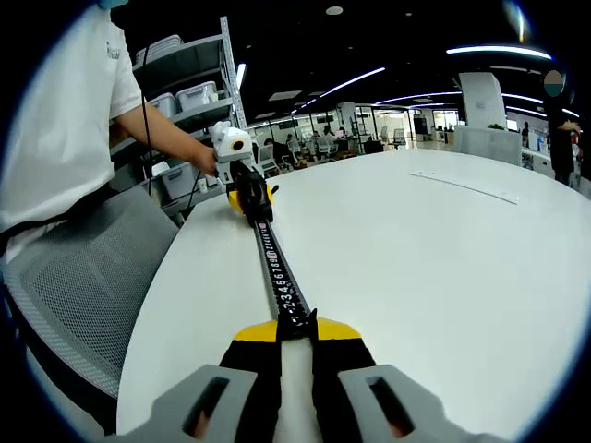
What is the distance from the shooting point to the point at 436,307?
10.7 cm

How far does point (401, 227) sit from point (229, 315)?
0.211m

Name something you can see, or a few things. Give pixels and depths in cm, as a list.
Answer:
- blade (279, 277): 16.3 cm

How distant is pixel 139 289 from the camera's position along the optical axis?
0.712ft

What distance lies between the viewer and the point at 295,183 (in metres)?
0.552

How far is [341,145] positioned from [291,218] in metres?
5.258

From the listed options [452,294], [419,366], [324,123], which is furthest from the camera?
[324,123]

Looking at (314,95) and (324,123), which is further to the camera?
(324,123)

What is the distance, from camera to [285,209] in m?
0.364

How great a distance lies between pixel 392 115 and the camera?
5017mm

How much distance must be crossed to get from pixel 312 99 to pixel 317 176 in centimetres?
592.8

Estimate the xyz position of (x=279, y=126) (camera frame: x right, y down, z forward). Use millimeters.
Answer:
(-597, -3105, 5385)

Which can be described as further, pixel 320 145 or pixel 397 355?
pixel 320 145

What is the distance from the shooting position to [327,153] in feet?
16.629

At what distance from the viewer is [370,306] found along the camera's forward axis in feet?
0.424

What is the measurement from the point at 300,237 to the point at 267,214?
8.1 cm

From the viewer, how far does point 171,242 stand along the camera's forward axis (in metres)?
0.376

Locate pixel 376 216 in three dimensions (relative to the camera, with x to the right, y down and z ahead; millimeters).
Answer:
(108, -17, 258)
